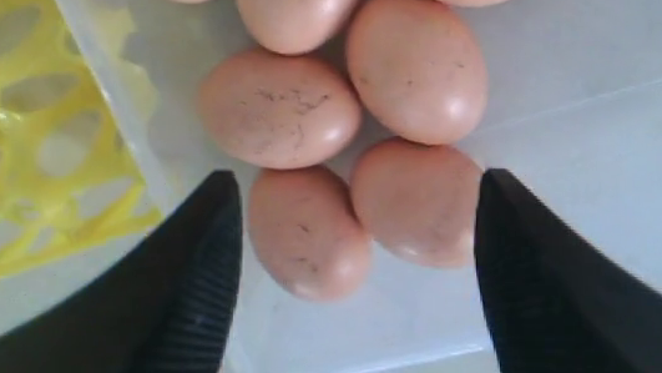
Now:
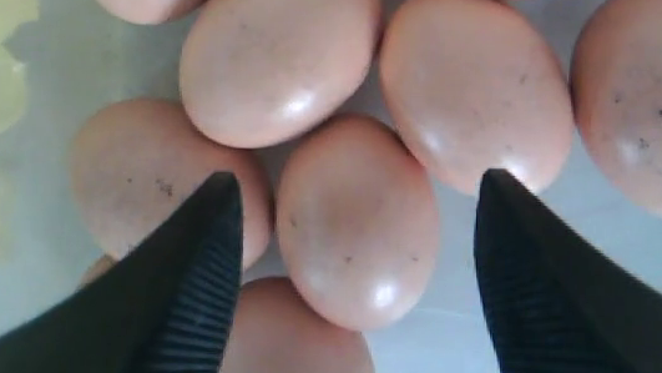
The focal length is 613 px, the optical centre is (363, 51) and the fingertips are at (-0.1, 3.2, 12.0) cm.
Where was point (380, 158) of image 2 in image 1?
[405, 9]
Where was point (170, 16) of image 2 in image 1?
out of view
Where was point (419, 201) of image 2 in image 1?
[446, 24]
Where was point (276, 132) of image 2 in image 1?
[325, 27]
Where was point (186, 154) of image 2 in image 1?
[273, 71]
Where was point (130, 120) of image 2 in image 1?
[227, 69]
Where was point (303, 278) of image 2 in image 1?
[389, 117]
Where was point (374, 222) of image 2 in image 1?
[417, 50]
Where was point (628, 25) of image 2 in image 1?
out of view
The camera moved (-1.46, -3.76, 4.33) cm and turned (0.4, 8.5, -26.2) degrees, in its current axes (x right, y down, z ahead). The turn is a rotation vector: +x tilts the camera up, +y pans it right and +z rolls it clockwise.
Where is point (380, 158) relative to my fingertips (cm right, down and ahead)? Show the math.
Same point in image 1: (405, 9)
Lens distortion: small
Corrected for the turn = (405, 9) rotated by (-0.4, -8.5, 26.2) degrees = (330, 16)
Shift in y = 16 − 158 = -142 px
Pixels from centre = 16 − 51 = -35 px
Depth = (focal length × move down − pixels from centre × move ahead) / shift = (613 × (-3.76) − (-35) × 4.33) / (-142) = (-2304.88 − (-151.55)) / (-142) = -2153.33 / (-142) = 15.2 cm
Right of the camera = (x − centre x) × depth / focal length = (380 − 363) × 15.2 / 613 = 0.4 cm
Down from the camera = (y − centre y) × depth / focal length = (158 − 51) × 15.2 / 613 = 2.7 cm
From the fingertips = (right, down, depth) − fingertips = (0.4, 2.7, 15.2) − (-0.1, 3.2, 12.0) = (0.5, -0.5, 3.2) cm
Between the fingers? no
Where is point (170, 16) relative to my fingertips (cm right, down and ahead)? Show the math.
Same point in image 1: out of view, so can't triangulate
Estimated depth ≈ 15.2 cm
Right of the camera = (x − centre x) × depth / focal length = (170 − 363) × 15.2 / 613 = -4.8 cm
Down from the camera = (y − centre y) × depth / focal length = (16 − 51) × 15.2 / 613 = -0.9 cm
From the fingertips = (right, down, depth) − fingertips = (-4.8, -0.9, 15.2) − (-0.1, 3.2, 12.0) = (-4.7, -4.1, 3.2) cm
Between the fingers? no
